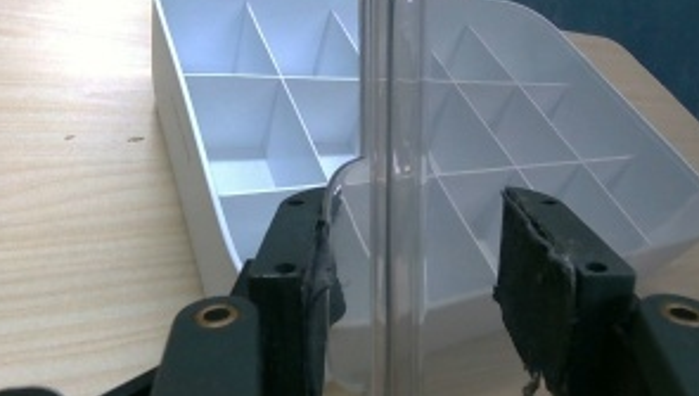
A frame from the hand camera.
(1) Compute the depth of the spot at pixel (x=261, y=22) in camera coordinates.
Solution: About 337mm
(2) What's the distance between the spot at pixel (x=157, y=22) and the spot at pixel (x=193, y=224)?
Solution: About 104mm
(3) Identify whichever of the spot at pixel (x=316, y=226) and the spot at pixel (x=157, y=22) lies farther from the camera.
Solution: The spot at pixel (x=157, y=22)
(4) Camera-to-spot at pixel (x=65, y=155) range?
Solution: About 277mm
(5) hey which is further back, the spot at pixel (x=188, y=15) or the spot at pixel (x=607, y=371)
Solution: The spot at pixel (x=188, y=15)
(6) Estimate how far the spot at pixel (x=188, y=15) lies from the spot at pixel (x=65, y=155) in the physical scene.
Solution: About 108mm
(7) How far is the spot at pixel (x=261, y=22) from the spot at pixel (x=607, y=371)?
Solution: About 313mm
